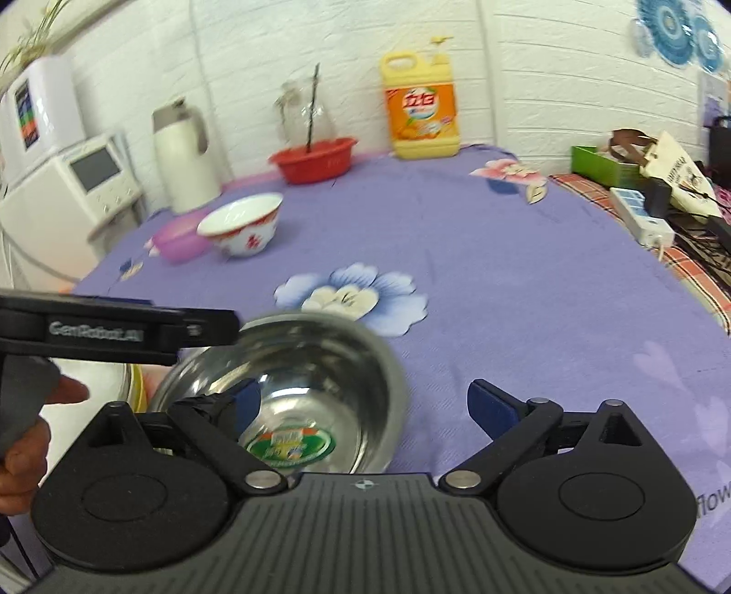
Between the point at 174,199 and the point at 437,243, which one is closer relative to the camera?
the point at 437,243

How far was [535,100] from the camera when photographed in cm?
66.1

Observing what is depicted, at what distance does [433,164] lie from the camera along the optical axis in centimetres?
59.2

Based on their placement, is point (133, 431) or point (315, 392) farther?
point (315, 392)

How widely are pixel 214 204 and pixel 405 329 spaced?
59.8 cm

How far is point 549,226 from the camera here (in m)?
0.337

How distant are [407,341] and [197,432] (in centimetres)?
18.2

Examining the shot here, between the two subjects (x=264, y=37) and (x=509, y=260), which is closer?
(x=509, y=260)

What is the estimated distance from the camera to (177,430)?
0.072 m

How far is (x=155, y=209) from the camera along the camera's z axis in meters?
0.809

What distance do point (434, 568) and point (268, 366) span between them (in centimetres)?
17.0

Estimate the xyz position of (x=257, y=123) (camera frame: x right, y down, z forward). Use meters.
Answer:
(-0.258, -0.412, 0.705)

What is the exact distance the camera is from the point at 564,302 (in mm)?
237

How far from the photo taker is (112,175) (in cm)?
65.4

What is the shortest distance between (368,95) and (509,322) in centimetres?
65.9

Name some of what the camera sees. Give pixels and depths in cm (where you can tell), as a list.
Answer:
- white plate [105, 379]
- steel bowl [320, 365]: 19.0 cm
- purple bowl [178, 242]: 40.1 cm
- power strip [639, 219]: 43.3 cm

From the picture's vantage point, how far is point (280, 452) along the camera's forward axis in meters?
0.154

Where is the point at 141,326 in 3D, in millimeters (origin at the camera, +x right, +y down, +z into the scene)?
(-82, 11, 104)
